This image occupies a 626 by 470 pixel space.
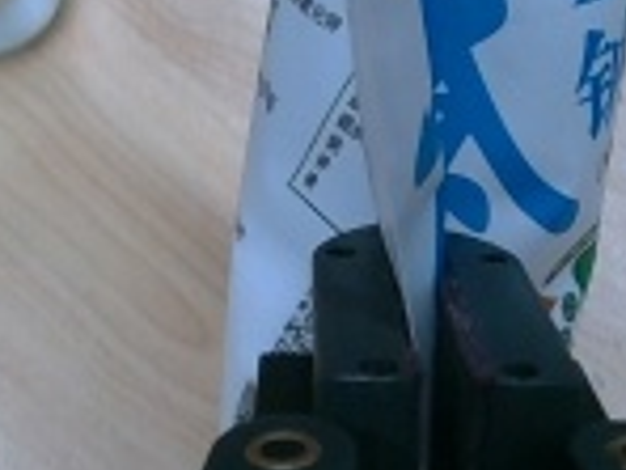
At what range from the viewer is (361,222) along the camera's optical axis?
0.397ft

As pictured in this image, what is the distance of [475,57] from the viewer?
103 millimetres

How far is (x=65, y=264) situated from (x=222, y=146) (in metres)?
0.04

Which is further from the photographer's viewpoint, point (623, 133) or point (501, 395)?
point (623, 133)

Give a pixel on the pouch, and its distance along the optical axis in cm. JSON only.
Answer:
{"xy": [496, 23], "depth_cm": 10.2}

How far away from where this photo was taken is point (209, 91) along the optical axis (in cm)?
22.1

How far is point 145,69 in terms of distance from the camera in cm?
22.2

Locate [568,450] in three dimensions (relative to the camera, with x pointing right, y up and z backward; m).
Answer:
(0.021, -0.017, -0.072)

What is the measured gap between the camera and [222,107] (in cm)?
21.9

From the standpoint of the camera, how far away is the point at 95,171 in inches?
8.51

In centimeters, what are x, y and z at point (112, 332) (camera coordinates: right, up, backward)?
(-4.5, -2.2, -20.6)

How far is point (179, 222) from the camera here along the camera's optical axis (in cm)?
21.3

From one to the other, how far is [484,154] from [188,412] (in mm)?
112

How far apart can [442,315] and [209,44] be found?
0.476 ft

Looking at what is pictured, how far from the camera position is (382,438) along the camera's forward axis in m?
0.08

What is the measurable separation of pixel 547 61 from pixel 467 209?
22mm
